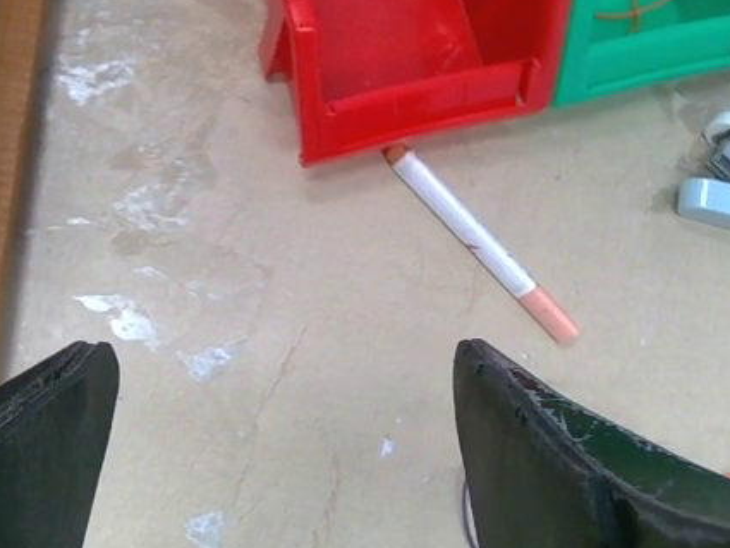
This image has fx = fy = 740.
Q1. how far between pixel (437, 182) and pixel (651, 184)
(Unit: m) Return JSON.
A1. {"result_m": 0.121}

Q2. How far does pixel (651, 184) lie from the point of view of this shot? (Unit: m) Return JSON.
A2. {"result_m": 0.386}

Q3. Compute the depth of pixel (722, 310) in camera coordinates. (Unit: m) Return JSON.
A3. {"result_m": 0.387}

